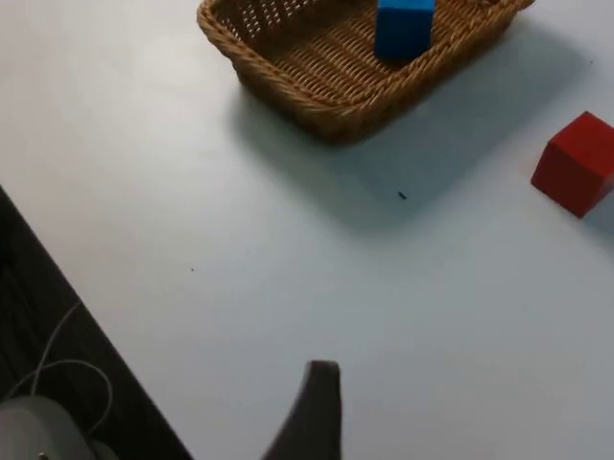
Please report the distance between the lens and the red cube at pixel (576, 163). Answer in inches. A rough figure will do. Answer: 17 in
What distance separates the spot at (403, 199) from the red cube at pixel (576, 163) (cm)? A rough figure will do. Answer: 13 cm
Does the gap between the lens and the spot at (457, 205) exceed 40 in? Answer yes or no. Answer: No
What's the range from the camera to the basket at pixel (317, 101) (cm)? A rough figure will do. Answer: 45 cm
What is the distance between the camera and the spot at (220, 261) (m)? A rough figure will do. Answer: 0.45 m
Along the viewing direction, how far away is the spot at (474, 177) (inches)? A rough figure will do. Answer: 19 in
